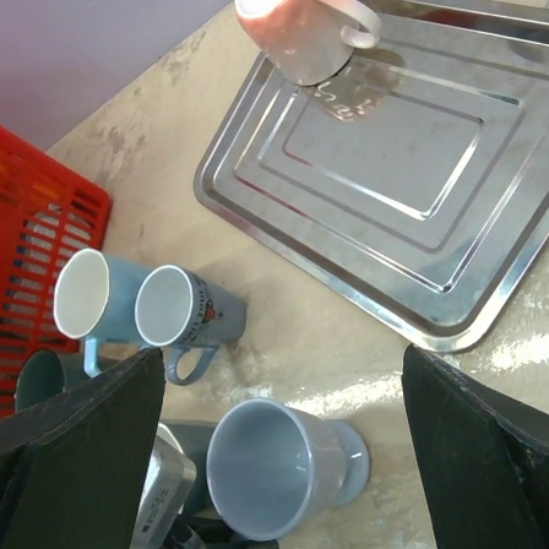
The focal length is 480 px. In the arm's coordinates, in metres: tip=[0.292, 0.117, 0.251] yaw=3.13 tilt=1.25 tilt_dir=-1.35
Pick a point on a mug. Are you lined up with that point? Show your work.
Mug: at (309, 37)
Where the gripper would land if lowered straight down: (477, 408)
Gap right in the picture ≈ -0.087 m
Gap up in the picture ≈ 0.315 m
Picture right, in the arm's axes = (cos(yaw), sin(yaw)) = (cos(3.13), sin(3.13)) = (-1.000, 0.012)
Picture up, in the arm's axes = (-sin(yaw), cos(yaw)) = (-0.012, -1.000)
Move = gap right * picture right + gap up * picture up = -0.087 * (-1.000, 0.012) + 0.315 * (-0.012, -1.000) = (0.083, -0.316) m
Goal = tip + move = (0.292, 0.117) + (0.083, -0.316) = (0.375, -0.199) m
Distance to move = sqrt(0.083^2 + (-0.316)^2) = 0.327 m
Lined up (within 0.02 m)? 0.327 >= 0.02, so no
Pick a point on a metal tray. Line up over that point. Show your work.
Metal tray: at (413, 178)
Where the gripper would land if lowered straight down: (477, 408)
Gap right in the picture ≈ -0.027 m
Gap up in the picture ≈ 0.185 m
Picture right, in the arm's axes = (cos(yaw), sin(yaw)) = (cos(3.13), sin(3.13)) = (-1.000, 0.012)
Picture up, in the arm's axes = (-sin(yaw), cos(yaw)) = (-0.012, -1.000)
Move = gap right * picture right + gap up * picture up = -0.027 * (-1.000, 0.012) + 0.185 * (-0.012, -1.000) = (0.025, -0.185) m
Goal = tip + move = (0.292, 0.117) + (0.025, -0.185) = (0.317, -0.068) m
Distance to move = sqrt(0.025^2 + (-0.185)^2) = 0.187 m
Lined up already (within 0.02 m)? 0.187 >= 0.02, so no
